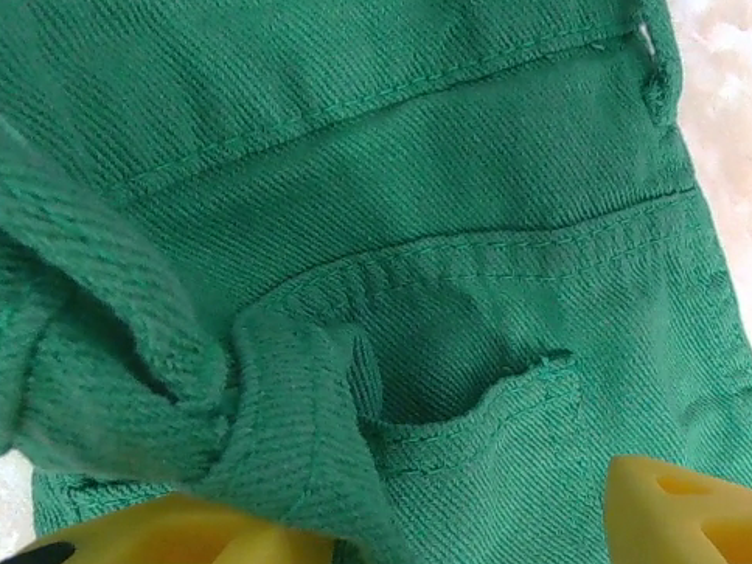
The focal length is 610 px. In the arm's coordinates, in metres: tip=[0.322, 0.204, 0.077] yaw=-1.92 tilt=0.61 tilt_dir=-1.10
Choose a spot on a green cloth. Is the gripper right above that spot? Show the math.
Green cloth: pixel (355, 263)
Where the gripper would land: (400, 425)
Error right in the image ~ -0.006 m
Error up in the image ~ 0.033 m
Image right, in the arm's axes = (cos(yaw), sin(yaw)) = (cos(-1.92), sin(-1.92)) = (-0.342, -0.940)
Image up, in the arm's axes = (-sin(yaw), cos(yaw)) = (0.940, -0.342)
Move = error right * image right + error up * image up = -0.006 * (-0.342, -0.940) + 0.033 * (0.940, -0.342) = (0.033, -0.006) m
New position = tip + move = (0.322, 0.204) + (0.033, -0.006) = (0.355, 0.198) m
Length of the move = sqrt(0.033**2 + (-0.006)**2) = 0.034 m
Lined up (within 0.02 m)? 0.034 >= 0.02, so no
